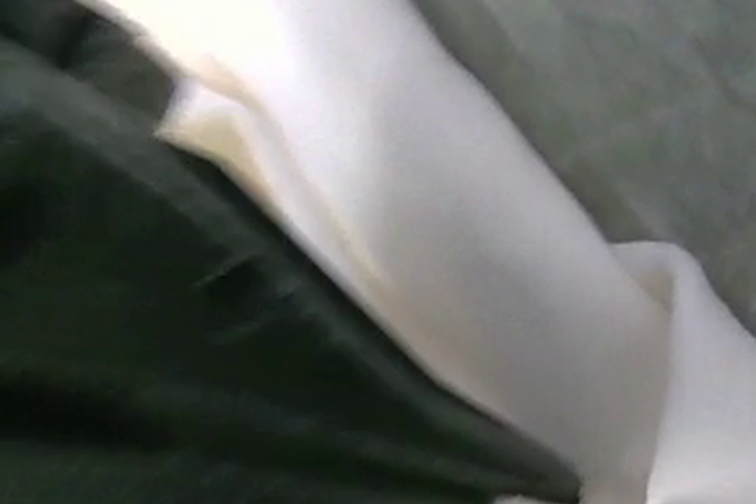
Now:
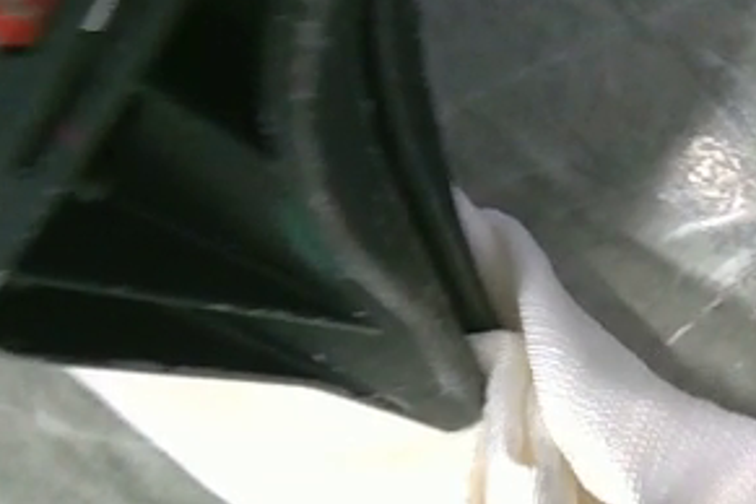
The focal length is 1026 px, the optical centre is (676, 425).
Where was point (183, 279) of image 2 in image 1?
moved
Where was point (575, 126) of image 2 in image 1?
[673, 186]
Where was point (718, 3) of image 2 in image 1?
out of view
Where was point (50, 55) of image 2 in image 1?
moved
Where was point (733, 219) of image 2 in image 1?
out of view
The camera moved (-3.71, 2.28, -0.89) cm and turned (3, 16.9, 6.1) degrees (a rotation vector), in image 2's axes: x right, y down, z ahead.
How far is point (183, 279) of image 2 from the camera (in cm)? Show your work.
Match in image 1: it moved, so can't triangulate
Depth ≈ 13.5 cm
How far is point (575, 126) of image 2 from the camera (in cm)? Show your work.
Match in image 1: (673, 186)
Lens distortion: small
Without the rotation = (673, 186) rotated by (-3, -16.9, -6.1) degrees = (339, 250)
Shift in x = 339 − 575 = -236 px
Pixels from centre = 339 − 676 = -337 px
Depth = (focal length × move right − pixels from centre × move ahead) / shift = (1026 × (-3.71) − (-337) × (-0.89)) / (-236) = (-3806.46 − 299.93) / (-236) = -4106.39 / (-236) = 17.4 cm
